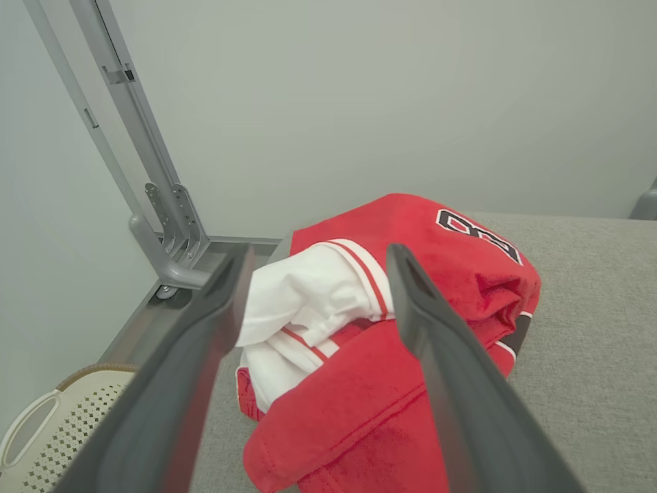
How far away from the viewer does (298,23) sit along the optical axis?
20.34 inches

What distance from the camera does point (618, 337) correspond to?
0.842ft

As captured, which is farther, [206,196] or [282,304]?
[206,196]

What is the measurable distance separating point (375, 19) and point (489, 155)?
31.0cm

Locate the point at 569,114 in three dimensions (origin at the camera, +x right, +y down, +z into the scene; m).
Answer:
(0.395, -0.217, 0.550)

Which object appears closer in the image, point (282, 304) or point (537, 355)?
point (282, 304)

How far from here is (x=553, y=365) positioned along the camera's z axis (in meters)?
0.247

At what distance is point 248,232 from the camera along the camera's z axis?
2.733 feet

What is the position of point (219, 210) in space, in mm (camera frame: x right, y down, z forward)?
(-269, -89, 804)

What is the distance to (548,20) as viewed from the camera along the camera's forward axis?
1.543 ft

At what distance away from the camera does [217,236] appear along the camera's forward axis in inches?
33.97

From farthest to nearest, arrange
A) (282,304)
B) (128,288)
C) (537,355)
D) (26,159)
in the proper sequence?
(128,288), (26,159), (537,355), (282,304)

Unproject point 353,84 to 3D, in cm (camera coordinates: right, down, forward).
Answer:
(4.3, -28.1, 56.9)

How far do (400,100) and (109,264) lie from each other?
2.008 feet

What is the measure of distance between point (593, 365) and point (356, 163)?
51.1 centimetres

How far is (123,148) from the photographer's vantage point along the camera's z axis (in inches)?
25.90

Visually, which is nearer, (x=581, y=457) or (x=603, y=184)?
(x=581, y=457)

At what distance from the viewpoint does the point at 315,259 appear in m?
0.226

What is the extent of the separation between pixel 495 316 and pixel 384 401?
0.292 ft

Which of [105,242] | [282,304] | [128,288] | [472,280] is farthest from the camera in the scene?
[128,288]

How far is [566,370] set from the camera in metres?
0.242

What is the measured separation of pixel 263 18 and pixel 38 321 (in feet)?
1.948

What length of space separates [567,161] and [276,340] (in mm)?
632
